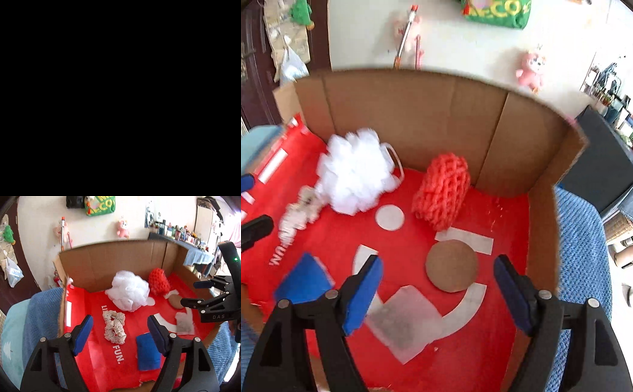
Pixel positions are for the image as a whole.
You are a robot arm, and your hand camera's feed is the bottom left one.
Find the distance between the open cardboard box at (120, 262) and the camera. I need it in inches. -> 9 inches
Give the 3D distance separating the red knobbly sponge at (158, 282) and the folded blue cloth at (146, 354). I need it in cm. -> 18 centimeters
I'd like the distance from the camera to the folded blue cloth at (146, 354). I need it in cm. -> 13 centimeters
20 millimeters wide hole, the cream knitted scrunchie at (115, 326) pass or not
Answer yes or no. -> no
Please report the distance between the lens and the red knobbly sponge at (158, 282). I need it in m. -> 0.24 meters
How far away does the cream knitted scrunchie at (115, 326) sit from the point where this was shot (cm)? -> 16 centimeters
